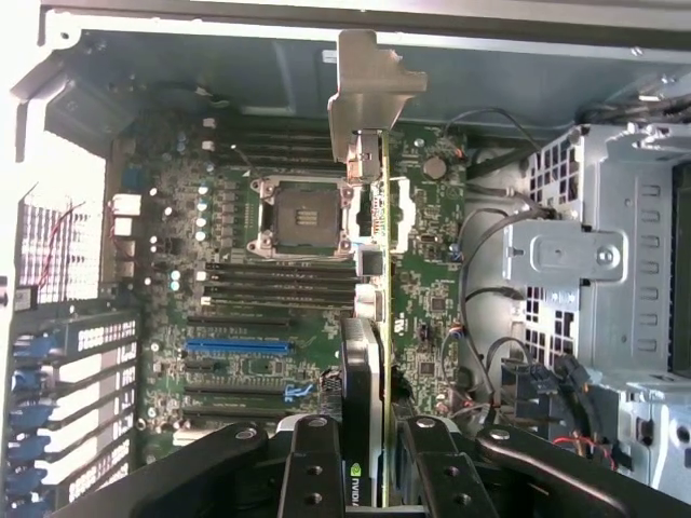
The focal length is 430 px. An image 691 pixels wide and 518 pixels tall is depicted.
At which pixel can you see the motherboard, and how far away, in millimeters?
(432, 303), 383 millimeters

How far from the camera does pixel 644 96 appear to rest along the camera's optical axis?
304mm

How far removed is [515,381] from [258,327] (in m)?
0.217

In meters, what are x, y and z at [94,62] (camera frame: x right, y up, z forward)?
(-0.159, 0.129, 0.267)

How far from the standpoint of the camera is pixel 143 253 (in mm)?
372

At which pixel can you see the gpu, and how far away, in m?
[373,357], 0.133 m

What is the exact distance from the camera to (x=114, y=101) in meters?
0.305

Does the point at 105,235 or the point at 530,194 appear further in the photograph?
the point at 530,194

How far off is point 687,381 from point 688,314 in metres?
0.054

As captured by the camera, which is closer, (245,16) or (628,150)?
(245,16)

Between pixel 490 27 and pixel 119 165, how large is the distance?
30.7 cm

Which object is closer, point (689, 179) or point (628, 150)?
point (628, 150)

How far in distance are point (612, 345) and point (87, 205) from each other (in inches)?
15.96

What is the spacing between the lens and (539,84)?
0.298 meters

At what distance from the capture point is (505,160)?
1.312ft

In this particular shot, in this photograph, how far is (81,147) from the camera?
31.1 cm

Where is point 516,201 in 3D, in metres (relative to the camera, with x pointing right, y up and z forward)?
(0.163, 0.060, 0.402)

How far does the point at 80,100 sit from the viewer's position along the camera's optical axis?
27.4 cm

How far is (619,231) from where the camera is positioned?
309 mm
